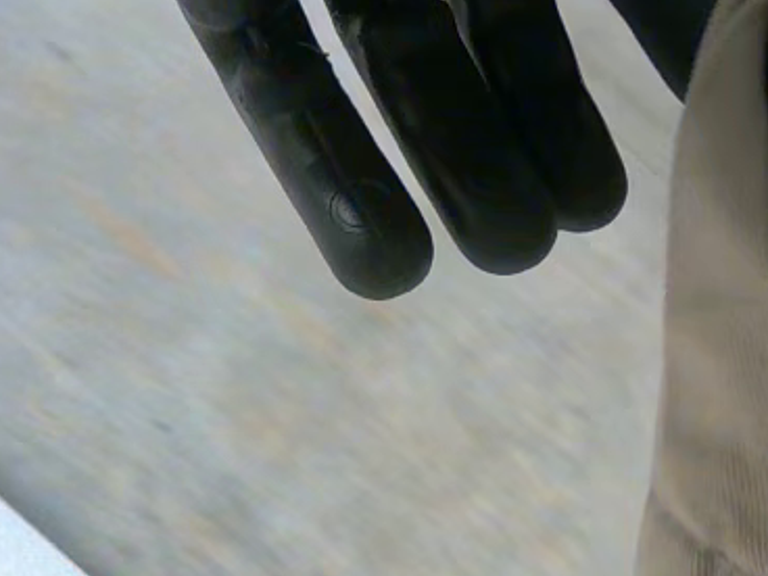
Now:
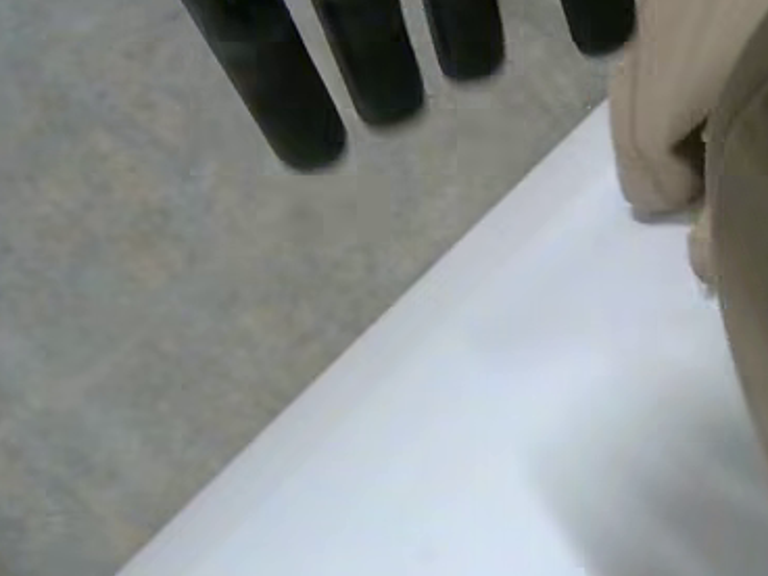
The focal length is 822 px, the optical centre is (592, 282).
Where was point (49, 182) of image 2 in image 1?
[477, 494]
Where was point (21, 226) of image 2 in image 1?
[458, 533]
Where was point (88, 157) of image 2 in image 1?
[506, 470]
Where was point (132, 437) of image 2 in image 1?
out of view
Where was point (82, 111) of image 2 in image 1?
[501, 432]
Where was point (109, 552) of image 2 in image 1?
out of view
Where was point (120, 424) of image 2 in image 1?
out of view
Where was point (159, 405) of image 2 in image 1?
out of view
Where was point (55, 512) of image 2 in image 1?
out of view
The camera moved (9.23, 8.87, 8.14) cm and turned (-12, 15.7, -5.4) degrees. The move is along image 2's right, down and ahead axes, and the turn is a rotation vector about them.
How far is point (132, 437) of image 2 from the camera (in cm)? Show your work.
In image 1: out of view, so can't triangulate
Depth ≈ 61.9 cm
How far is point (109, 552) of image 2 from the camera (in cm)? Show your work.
In image 1: out of view, so can't triangulate
Depth ≈ 62.7 cm
